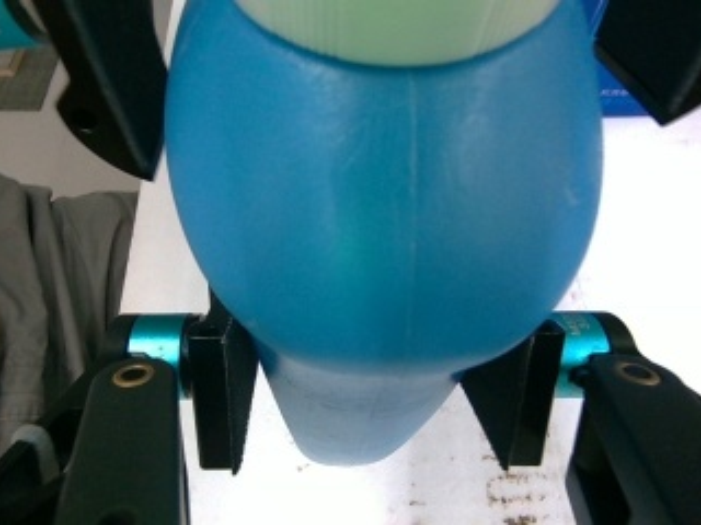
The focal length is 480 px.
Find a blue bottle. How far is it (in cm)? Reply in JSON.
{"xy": [386, 189], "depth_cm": 4.0}
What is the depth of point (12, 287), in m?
0.333
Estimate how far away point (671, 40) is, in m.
0.066
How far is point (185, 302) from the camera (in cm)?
31.4
